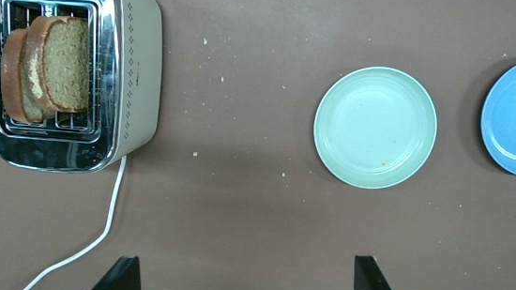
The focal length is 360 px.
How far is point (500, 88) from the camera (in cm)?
58.4
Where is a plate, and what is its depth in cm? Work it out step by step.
Position in the image: (375, 121)
Edge pixels: (331, 171), (419, 83)
Size in the image = sqrt((419 - 331)**2 + (171 - 83)**2) = 124 px
Physical size ~ 20.0 cm
Depth = focal length * physical size / size in the image = 360 * 20.0 / 124 = 58.1 cm
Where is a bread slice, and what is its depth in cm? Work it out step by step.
Position in the image: (56, 39)
Edge pixels: (57, 17), (57, 111)
Size in the image = 111 - 17 = 94 px
Physical size ~ 10.0 cm
Depth = focal length * physical size / size in the image = 360 * 10.0 / 94 = 38.3 cm
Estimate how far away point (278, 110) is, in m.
0.600
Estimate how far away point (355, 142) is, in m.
0.602
